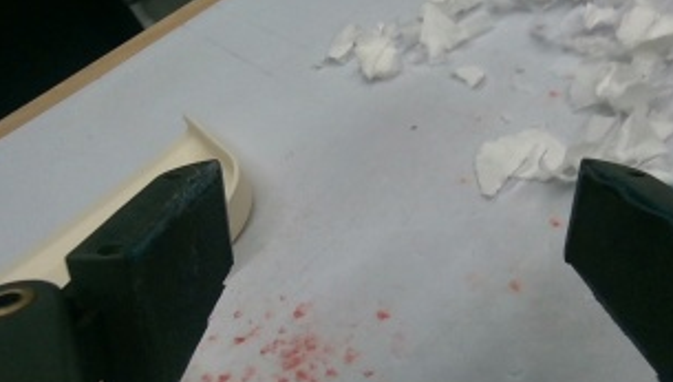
Of point [442, 352] and the paper scraps at [614, 78], nearest the camera position is point [442, 352].
Between point [87, 270] and point [618, 3], the greater distance from the camera belongs to point [618, 3].
From the viewpoint of this photo, point [435, 3] is 29.2 cm away.
Comparing point [612, 219] with point [76, 27], the object at greater depth is point [76, 27].
The image puts point [407, 47] at a depth of 27.4 cm.
